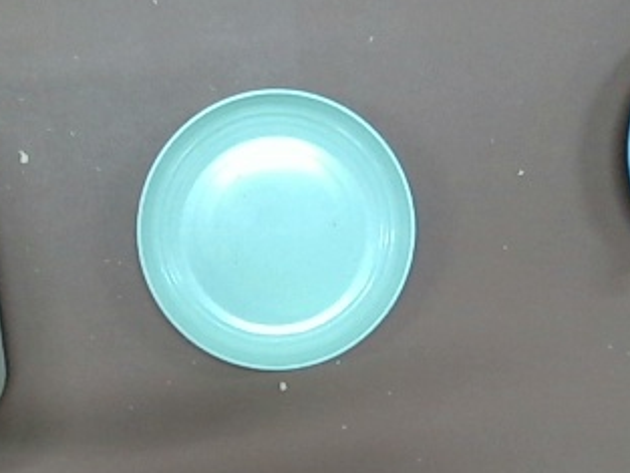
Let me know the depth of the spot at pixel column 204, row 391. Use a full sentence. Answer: The spot at pixel column 204, row 391 is at a depth of 58.2 cm.
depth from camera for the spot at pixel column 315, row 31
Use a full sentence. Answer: The spot at pixel column 315, row 31 is at a depth of 58.2 cm.
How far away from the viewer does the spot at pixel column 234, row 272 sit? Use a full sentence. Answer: The spot at pixel column 234, row 272 appears at a camera distance of 57.5 cm.
